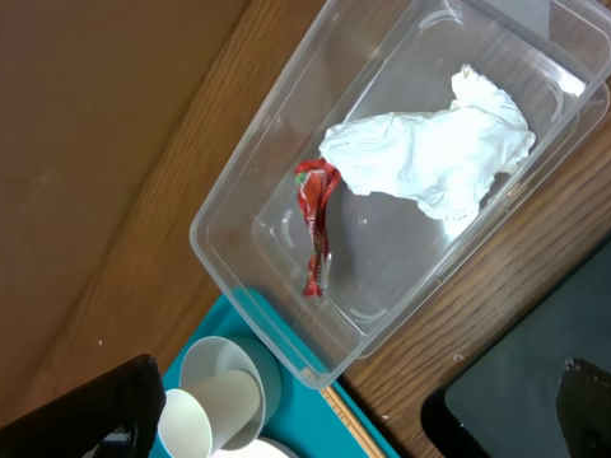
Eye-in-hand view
If the white tissue is dragged toward the red wrapper, which side of the white tissue trails, left or right?
Right.
Which way should the white tissue slide to get closer to the centre of the photo, right or left?
Left.
